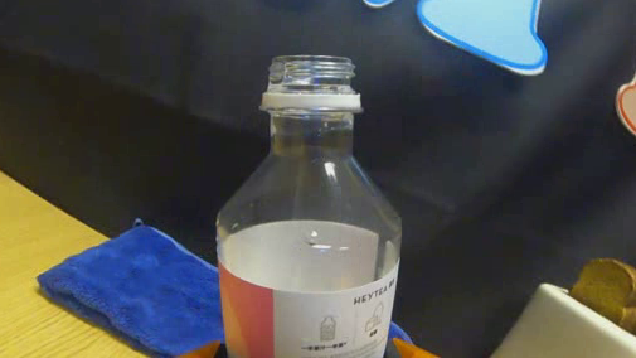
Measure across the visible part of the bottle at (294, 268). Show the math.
True size ~ 5.1 cm
Edge pixels: (219, 268), (397, 268)
Size in the image = 397 - 219 = 178 px
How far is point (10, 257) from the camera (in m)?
0.290
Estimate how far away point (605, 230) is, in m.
0.382
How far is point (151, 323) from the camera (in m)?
0.277
